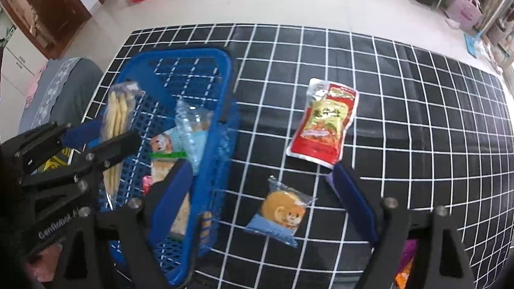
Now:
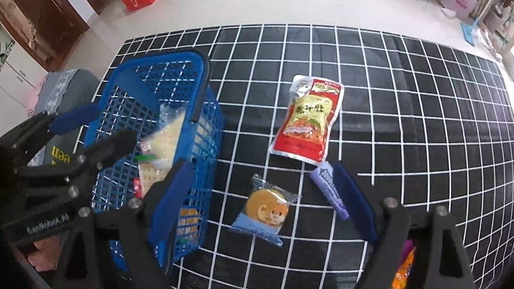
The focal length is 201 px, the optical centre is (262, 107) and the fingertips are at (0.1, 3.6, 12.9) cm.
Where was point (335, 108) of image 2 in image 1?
[350, 114]
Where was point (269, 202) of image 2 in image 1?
[286, 203]
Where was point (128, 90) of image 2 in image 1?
[141, 83]
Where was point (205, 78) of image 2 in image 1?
[233, 76]
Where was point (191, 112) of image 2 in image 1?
[220, 112]
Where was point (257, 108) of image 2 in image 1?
[274, 110]
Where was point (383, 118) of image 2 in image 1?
[394, 125]
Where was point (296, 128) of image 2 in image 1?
[314, 131]
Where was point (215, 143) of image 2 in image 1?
[230, 143]
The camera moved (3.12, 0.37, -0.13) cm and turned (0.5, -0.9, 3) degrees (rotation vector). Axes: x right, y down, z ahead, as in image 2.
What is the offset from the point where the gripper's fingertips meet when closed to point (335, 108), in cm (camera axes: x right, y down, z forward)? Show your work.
In image 1: (350, 114)
Lens distortion: too large to triangulate
Depth by eye ≈ 28.1 cm
Right of the camera ≈ 10.7 cm
Down from the camera ≈ 0.2 cm
From the fingertips = (right, down, depth) − fingertips = (10.7, 0.2, 28.1) − (0.1, 3.6, 12.9) = (10.6, -3.4, 15.2) cm
If I closed now, would that point be between the fingertips? no
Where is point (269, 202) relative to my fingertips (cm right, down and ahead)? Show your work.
In image 1: (286, 203)
Lens distortion: too large to triangulate
Depth by eye ≈ 22.6 cm
Right of the camera ≈ 0.8 cm
Down from the camera ≈ 11.6 cm
From the fingertips = (right, down, depth) − fingertips = (0.8, 11.6, 22.6) − (0.1, 3.6, 12.9) = (0.7, 8.0, 9.7) cm
If I closed now, would that point be between the fingertips? no
